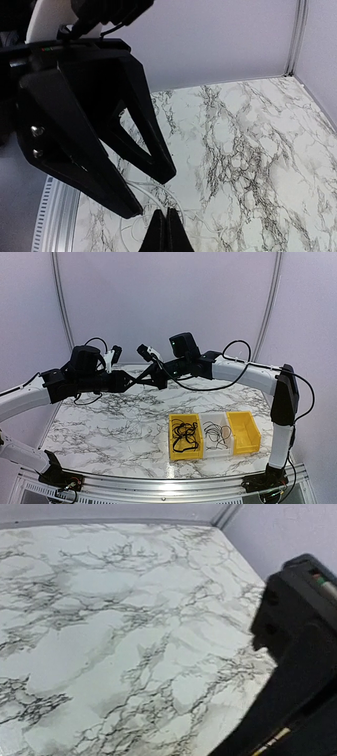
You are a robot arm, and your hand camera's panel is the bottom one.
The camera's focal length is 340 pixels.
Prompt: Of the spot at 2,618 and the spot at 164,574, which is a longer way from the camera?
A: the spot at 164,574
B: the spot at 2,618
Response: A

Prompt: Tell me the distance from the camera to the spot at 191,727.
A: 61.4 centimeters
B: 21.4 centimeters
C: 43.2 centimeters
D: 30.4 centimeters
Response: C

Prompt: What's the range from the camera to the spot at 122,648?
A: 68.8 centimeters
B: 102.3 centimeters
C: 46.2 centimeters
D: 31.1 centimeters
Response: C

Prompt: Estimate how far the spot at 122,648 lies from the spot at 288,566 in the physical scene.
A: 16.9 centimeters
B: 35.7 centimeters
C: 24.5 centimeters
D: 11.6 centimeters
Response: B

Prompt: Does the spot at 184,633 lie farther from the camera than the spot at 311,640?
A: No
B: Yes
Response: B

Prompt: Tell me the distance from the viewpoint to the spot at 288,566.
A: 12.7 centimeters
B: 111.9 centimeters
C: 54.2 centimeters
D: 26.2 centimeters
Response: A

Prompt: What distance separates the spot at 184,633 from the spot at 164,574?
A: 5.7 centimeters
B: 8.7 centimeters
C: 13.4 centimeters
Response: C

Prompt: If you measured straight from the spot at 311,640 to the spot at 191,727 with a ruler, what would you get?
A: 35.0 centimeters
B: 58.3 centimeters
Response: A

